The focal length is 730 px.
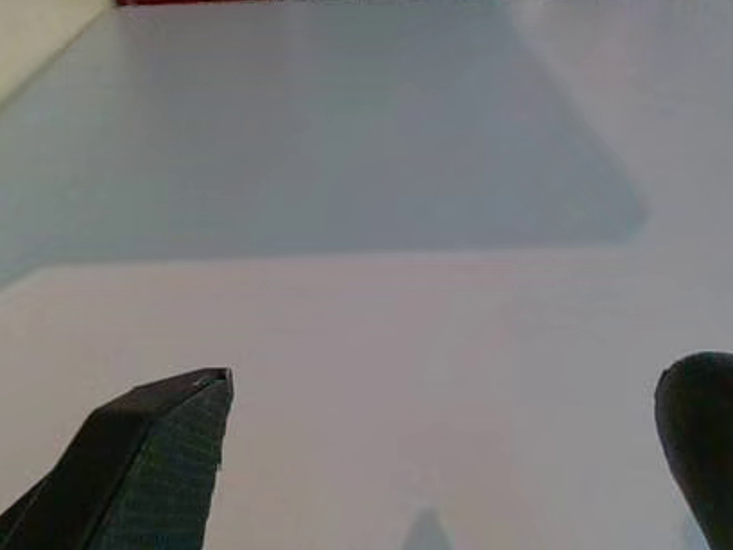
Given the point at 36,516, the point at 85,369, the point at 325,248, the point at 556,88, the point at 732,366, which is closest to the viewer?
the point at 36,516

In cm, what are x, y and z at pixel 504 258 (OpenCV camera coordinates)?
(5.4, -0.6, 28.4)

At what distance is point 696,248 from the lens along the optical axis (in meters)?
0.282

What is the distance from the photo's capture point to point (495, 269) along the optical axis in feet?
0.911

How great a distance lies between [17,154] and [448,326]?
266mm

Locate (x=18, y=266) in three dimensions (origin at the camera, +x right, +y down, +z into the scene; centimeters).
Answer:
(-13.6, -0.3, 29.9)

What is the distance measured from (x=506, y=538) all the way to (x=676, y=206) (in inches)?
7.61

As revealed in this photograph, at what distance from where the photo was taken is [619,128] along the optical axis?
15.37 inches

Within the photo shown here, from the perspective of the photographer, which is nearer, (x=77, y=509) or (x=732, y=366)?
(x=77, y=509)

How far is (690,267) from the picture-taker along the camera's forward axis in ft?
0.890

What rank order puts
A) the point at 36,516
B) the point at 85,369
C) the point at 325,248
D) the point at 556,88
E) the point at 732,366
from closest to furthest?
the point at 36,516, the point at 732,366, the point at 85,369, the point at 325,248, the point at 556,88

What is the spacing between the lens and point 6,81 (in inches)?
18.71

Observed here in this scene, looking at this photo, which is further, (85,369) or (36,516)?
(85,369)

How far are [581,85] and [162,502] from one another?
0.423m

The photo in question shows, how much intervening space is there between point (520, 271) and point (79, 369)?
0.157m

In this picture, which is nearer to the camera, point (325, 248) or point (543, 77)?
point (325, 248)

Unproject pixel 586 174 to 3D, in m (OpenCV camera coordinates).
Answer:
(0.103, -0.047, 0.343)

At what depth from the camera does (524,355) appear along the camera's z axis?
0.233 m

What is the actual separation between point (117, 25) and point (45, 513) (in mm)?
607

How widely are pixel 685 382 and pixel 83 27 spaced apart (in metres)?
0.611

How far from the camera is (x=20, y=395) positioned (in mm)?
232

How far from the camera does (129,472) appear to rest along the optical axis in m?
0.072

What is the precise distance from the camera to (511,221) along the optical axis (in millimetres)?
309
